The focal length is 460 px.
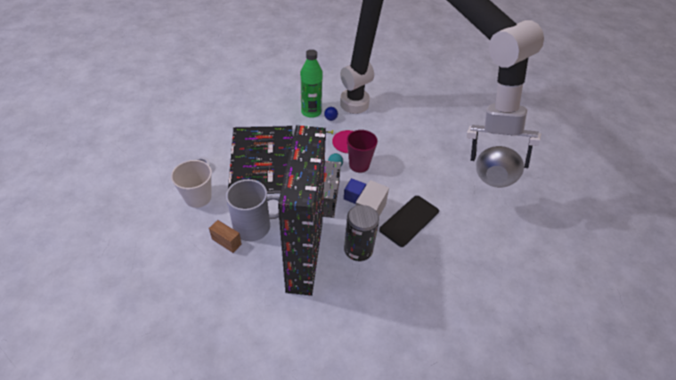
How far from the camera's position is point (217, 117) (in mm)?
1290

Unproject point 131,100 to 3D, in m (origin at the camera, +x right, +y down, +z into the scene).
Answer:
(-0.597, -0.259, 1.324)

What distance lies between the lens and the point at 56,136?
121.2 centimetres

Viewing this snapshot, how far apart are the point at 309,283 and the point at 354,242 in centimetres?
12.6

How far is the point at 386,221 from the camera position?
3.504 ft

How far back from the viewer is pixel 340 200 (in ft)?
3.650

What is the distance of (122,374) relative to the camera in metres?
0.818

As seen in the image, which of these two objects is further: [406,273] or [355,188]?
[355,188]

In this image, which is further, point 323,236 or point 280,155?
point 280,155

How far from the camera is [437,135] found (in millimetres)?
1284

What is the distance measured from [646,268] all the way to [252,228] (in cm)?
87.2

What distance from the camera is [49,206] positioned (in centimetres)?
105.8

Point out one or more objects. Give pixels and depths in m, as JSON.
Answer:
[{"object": "bowl", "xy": [500, 166], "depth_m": 0.965}, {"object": "bottle", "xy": [311, 85], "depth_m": 1.226}, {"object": "cup", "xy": [361, 157], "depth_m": 1.121}, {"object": "mug", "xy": [251, 218], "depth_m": 0.961}]

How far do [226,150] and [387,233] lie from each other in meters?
0.481

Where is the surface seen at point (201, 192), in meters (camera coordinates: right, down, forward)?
(-0.309, 0.006, 1.034)

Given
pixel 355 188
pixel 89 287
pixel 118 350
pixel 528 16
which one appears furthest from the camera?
pixel 528 16

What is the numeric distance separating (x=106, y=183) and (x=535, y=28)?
3.263 feet

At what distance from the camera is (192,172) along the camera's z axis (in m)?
1.081
